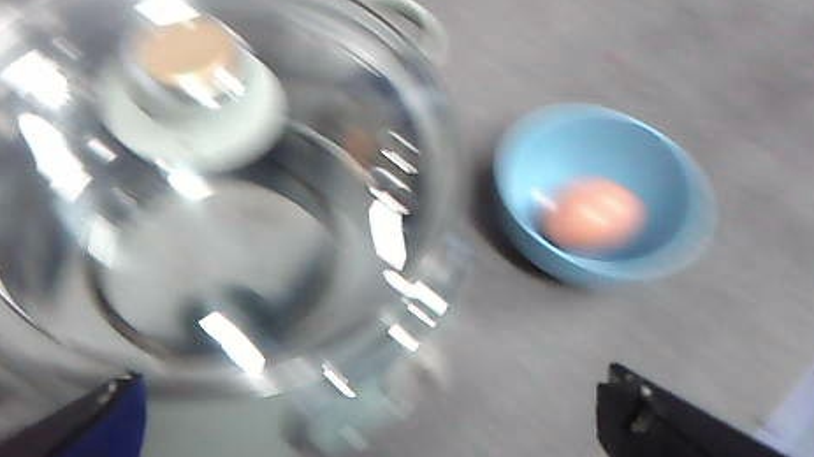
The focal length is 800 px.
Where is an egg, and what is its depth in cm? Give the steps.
Location: (591, 211)
Edges: (542, 215), (646, 215)
Apparent span = 646 - 542 = 104 px
True span ≈ 6.2 cm
Distance = focal length * true span / apparent span = 800 * 6.2 / 104 = 47.7 cm
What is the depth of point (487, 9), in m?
0.61
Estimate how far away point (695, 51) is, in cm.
60.6
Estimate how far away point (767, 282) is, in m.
0.50
